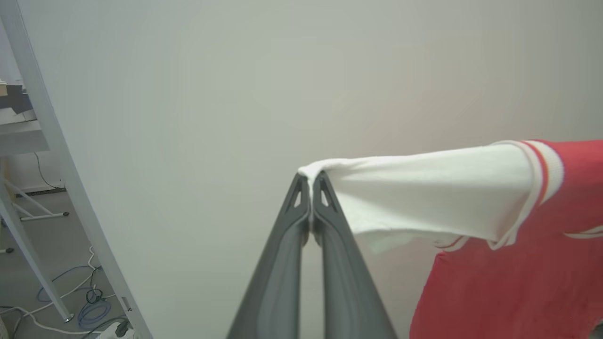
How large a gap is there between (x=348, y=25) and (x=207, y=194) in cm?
32.6

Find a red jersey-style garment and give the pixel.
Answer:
(509, 283)

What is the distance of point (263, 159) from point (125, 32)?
0.823 feet

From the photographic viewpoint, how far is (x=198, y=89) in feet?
1.065

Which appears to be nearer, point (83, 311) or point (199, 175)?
point (199, 175)

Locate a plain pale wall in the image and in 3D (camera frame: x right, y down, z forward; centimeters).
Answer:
[211, 94], at (-12.8, -9.8, 33.1)

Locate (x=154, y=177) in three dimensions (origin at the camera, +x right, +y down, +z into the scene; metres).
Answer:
(-0.230, 0.024, 0.359)

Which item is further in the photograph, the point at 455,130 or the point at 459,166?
the point at 455,130

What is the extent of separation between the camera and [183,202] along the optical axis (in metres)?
0.366

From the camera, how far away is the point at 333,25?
32.4cm

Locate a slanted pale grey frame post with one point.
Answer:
[57, 150]

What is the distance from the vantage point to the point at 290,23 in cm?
32.5

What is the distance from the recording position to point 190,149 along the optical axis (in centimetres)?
34.7

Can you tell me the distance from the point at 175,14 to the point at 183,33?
0.086 feet

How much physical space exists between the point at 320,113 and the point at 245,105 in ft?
0.361

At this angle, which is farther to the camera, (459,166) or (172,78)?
(172,78)

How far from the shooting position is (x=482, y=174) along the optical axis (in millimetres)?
106

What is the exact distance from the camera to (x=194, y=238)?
0.384 meters

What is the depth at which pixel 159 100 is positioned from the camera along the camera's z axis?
12.70 inches

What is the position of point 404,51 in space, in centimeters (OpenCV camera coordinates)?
(14.9, -15.9, 32.5)
